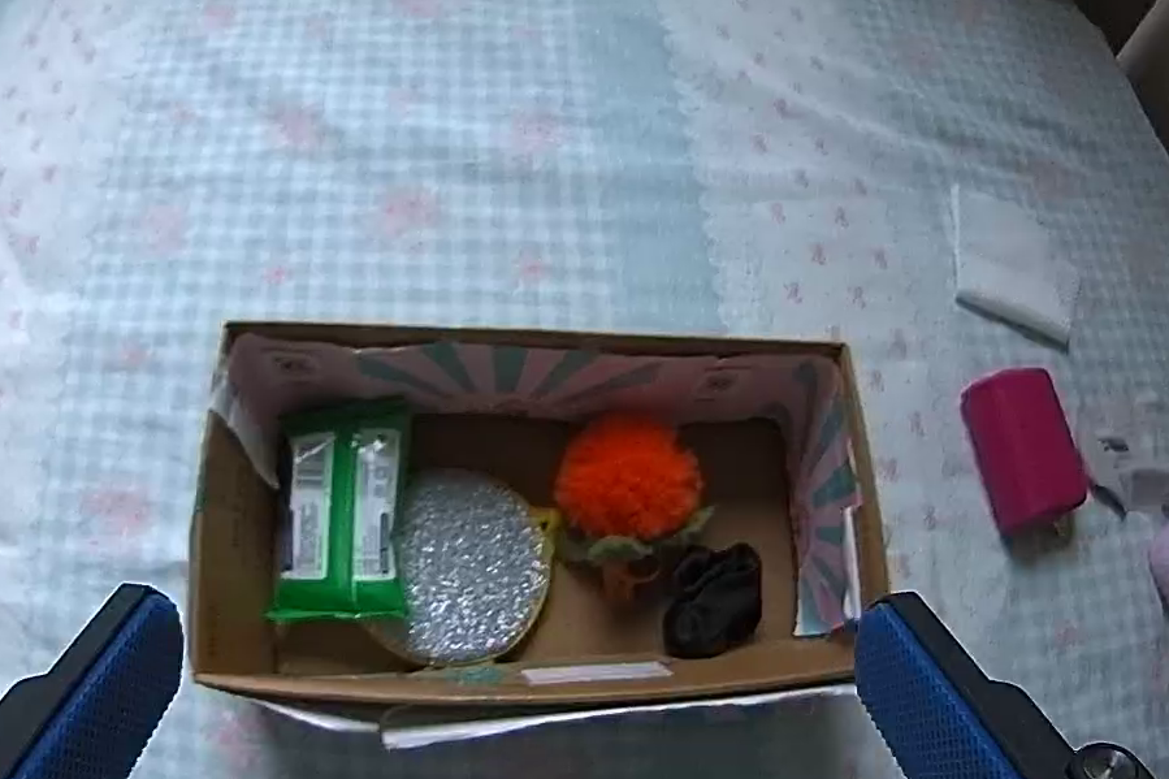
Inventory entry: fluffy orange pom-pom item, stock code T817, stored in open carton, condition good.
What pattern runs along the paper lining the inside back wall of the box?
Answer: Pink and teal rays
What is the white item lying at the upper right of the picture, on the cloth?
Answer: A folded tissue or napkin
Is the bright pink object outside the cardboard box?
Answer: Yes, it is lying on the tablecloth to the right of the box.
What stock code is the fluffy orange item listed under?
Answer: T817
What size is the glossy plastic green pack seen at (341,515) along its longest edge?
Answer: about 0.112 meters
